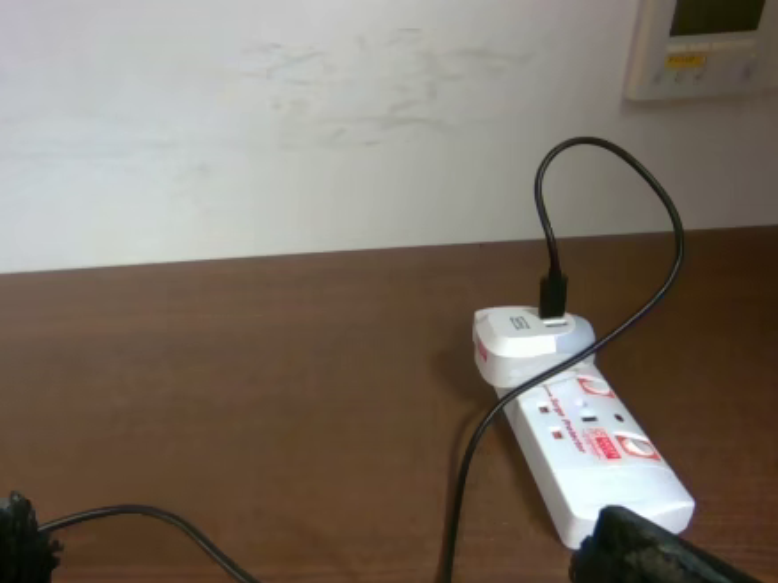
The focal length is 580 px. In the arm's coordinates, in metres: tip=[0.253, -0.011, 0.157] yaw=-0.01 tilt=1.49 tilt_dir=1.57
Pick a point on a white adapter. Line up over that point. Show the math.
White adapter: at (597, 464)
Going straight down, the gripper lands: below the image
Gap right in the image ≈ 0.134 m
Gap up in the image ≈ 0.159 m
Image right, in the arm's axes = (cos(yaw), sin(yaw)) = (cos(-0.01), sin(-0.01)) = (1.000, -0.010)
Image up, in the arm's axes = (-sin(yaw), cos(yaw)) = (0.010, 1.000)
Move = gap right × image right + gap up × image up = 0.134 × (1.000, -0.010) + 0.159 × (0.010, 1.000) = (0.136, 0.158) m
Goal = tip + move = (0.253, -0.011) + (0.136, 0.158) = (0.389, 0.147) m
Length of the move = √(0.136² + 0.158²) = 0.208 m
Lined up before the move (within 0.02 m)? 0.208 ≥ 0.02, so no
